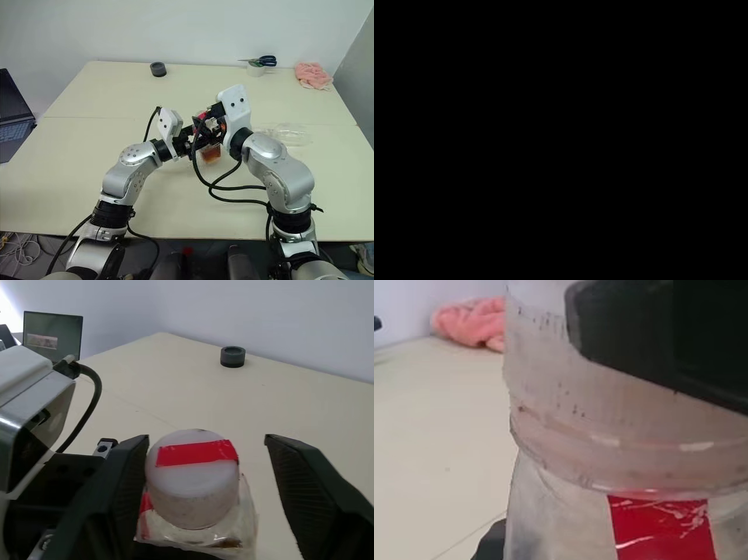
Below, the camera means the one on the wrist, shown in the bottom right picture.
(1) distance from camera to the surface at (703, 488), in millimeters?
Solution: 58mm
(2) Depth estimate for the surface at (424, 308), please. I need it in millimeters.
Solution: 803mm
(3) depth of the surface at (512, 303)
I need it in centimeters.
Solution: 6.2cm
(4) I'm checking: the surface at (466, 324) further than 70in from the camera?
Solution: no
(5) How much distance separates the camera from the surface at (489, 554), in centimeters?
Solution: 7.4cm
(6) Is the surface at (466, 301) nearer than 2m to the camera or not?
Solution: yes
